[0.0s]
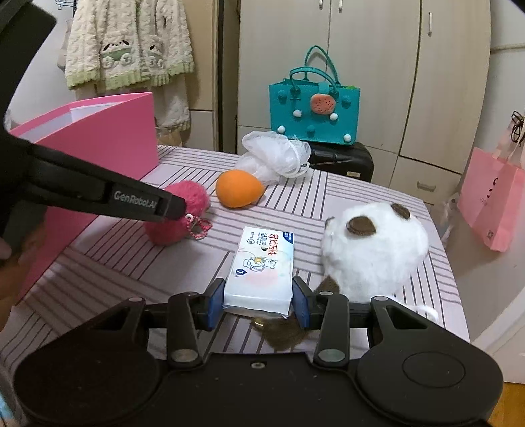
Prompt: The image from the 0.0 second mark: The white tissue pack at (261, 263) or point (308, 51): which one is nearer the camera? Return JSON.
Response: {"result": "white tissue pack at (261, 263)"}

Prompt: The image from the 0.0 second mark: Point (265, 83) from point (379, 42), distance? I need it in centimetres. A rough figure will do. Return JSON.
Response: {"result_cm": 49}

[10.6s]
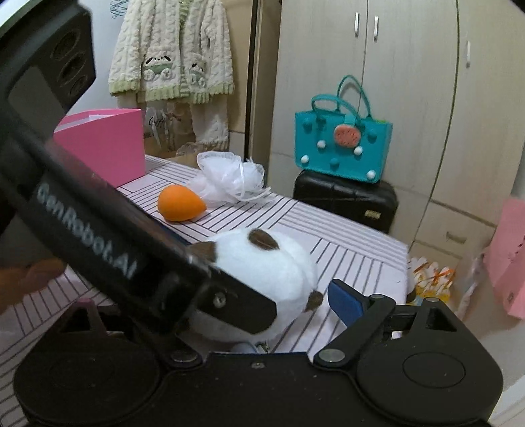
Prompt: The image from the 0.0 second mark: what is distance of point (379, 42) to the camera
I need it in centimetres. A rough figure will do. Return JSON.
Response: {"result_cm": 69}

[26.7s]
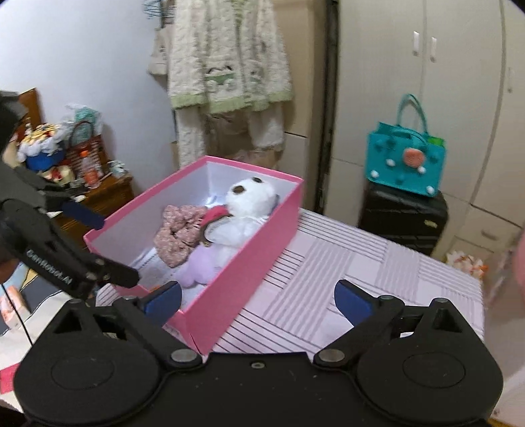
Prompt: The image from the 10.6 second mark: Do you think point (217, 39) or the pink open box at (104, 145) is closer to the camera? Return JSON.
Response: {"result": "pink open box at (104, 145)"}

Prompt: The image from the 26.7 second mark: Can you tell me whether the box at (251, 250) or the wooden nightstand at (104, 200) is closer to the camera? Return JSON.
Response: {"result": "box"}

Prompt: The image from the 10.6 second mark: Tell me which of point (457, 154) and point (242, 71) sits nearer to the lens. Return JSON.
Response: {"result": "point (457, 154)"}

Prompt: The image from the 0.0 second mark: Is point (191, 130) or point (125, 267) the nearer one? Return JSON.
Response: {"result": "point (125, 267)"}

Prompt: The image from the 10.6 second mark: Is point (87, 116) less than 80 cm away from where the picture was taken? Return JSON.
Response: {"result": true}

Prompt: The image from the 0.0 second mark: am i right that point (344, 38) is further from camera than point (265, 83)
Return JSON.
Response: {"result": false}

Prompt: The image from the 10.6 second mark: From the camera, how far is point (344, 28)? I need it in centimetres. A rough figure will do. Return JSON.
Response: {"result_cm": 70}

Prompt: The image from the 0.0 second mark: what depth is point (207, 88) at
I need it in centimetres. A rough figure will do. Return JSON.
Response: {"result_cm": 109}

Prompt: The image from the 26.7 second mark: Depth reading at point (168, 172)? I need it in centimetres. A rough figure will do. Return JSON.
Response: {"result_cm": 158}

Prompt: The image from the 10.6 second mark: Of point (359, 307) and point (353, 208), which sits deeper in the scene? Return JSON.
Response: {"result": "point (353, 208)"}

